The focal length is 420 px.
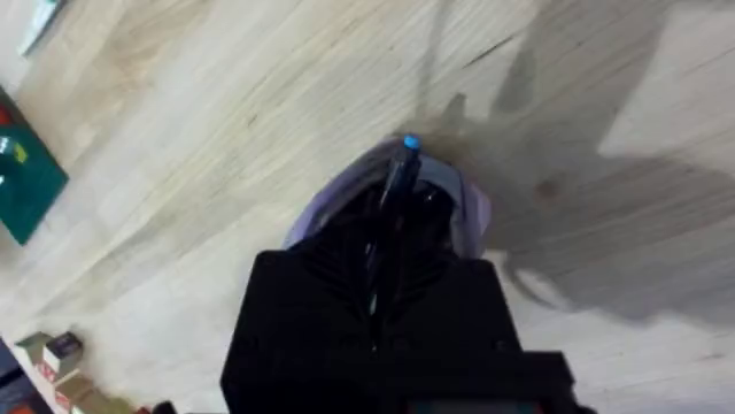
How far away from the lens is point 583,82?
21.2 centimetres

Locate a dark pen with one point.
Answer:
(395, 183)

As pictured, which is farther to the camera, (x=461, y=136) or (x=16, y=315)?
(x=16, y=315)

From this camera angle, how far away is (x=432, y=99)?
247 mm

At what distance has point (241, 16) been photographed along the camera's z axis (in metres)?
0.28

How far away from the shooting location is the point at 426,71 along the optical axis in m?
0.24

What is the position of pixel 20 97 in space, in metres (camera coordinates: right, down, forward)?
(-0.345, -0.101, 0.410)

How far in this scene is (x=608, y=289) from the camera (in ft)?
0.81

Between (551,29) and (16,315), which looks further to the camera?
(16,315)

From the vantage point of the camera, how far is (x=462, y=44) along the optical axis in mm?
229

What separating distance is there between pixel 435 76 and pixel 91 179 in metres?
0.36

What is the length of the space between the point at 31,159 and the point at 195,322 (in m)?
0.24

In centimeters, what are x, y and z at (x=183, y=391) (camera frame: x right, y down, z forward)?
(-21.9, 22.1, 48.6)

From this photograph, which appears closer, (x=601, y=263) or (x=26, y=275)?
(x=601, y=263)

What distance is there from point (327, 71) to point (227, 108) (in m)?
0.09

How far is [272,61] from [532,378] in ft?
0.82

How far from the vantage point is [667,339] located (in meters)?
0.24

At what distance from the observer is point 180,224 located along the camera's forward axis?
15.01 inches
